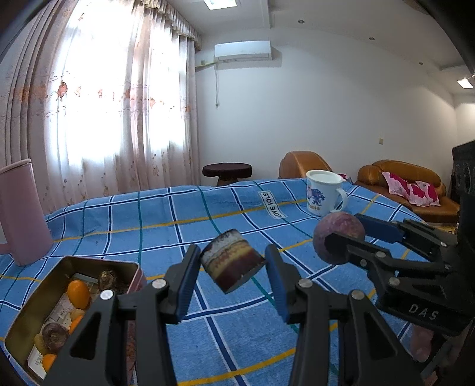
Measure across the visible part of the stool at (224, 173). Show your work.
True size ≈ 55.6 cm
Edge pixels: (205, 176), (252, 171)
Size in the image = sqrt((252 - 205)^2 + (176 - 171)^2) = 47 px
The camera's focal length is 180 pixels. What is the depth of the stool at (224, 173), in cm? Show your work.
Depth = focal length * true size / size in the image = 180 * 55.6 / 47 = 212.9 cm
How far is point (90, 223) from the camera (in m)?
0.328
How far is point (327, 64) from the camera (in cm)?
179.2
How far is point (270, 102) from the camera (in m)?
2.190
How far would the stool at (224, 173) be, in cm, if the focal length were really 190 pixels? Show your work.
Depth = focal length * true size / size in the image = 190 * 55.6 / 47 = 224.8 cm
